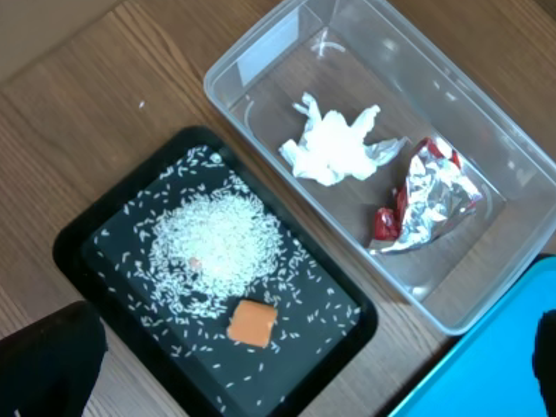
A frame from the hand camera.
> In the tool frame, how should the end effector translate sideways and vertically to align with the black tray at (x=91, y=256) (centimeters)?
23 centimeters left, 21 centimeters down
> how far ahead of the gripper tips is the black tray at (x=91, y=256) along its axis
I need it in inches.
11 inches
